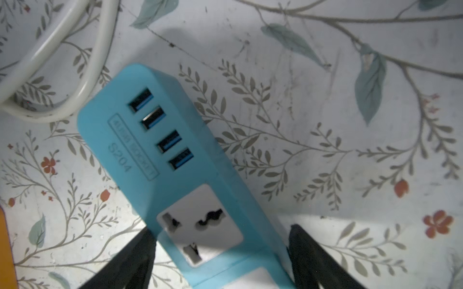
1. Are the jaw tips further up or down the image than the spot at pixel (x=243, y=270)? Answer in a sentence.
The jaw tips are further up in the image.
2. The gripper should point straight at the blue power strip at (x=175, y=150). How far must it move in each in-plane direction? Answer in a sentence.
0.023m left and 0.051m up should do it.
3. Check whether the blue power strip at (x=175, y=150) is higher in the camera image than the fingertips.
Yes.
